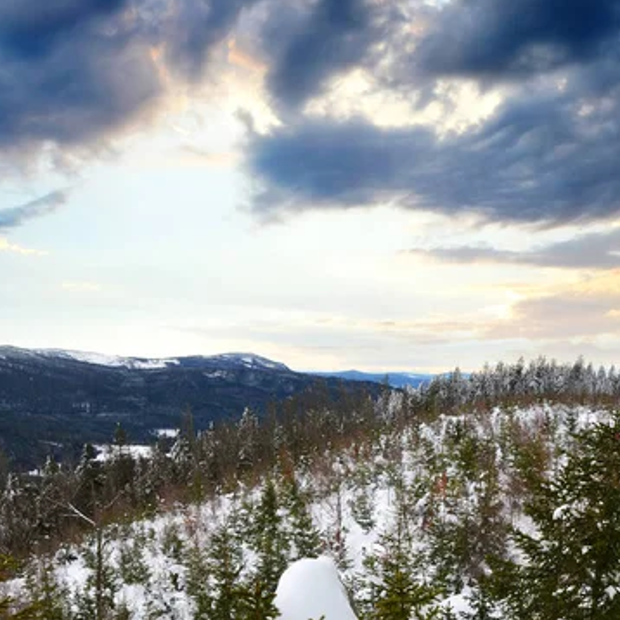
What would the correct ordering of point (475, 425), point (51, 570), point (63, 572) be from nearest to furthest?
point (51, 570)
point (63, 572)
point (475, 425)

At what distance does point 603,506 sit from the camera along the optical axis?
29.9 feet

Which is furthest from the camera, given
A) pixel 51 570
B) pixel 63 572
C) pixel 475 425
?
pixel 475 425

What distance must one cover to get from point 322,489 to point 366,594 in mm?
21020

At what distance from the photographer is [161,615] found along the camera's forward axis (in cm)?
3073

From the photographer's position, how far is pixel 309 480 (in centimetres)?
5024

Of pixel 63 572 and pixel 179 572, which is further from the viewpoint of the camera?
pixel 63 572

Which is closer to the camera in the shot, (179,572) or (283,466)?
(179,572)

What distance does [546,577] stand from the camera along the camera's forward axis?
9820 mm

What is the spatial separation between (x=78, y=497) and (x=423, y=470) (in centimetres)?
4485

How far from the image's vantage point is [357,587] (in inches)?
998

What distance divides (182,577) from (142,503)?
26.8 m

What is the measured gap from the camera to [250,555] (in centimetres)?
3802

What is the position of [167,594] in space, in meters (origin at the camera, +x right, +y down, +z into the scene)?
(-8.79, 17.98, 33.86)

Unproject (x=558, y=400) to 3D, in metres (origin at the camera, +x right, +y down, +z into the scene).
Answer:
(30.50, 11.44, 63.40)

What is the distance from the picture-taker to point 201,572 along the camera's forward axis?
23.7 metres

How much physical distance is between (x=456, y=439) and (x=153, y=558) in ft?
83.2

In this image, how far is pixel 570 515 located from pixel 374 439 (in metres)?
49.0

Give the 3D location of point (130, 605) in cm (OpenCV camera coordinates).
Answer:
(-1105, 1865, 3408)

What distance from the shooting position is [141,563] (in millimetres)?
35888

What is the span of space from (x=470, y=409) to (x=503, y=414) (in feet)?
38.9

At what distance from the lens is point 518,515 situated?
2974 centimetres

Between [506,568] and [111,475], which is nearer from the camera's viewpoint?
[506,568]
